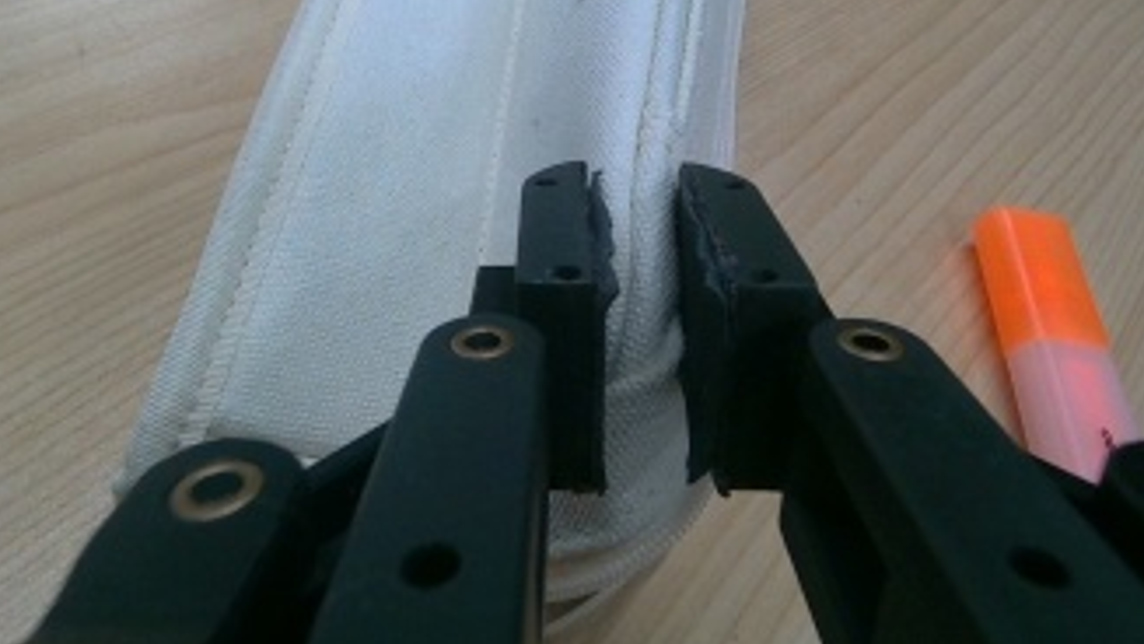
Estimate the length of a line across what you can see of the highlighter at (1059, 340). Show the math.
Real size ≈ 2.5 cm
Endpoints: (1006, 358), (1102, 326)
Size in the image = √((1102 - 1006)² + (358 - 326)²) = 101 px
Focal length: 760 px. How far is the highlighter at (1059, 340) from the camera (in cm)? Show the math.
Distance = focal length × real size / size in the image = 760 × 2.5 / 101 = 18.8 cm
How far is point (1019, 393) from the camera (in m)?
0.179
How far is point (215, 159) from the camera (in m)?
0.177
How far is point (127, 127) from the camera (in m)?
0.177
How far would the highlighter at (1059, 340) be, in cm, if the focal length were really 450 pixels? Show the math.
Distance = focal length × real size / size in the image = 450 × 2.5 / 101 = 11.1 cm
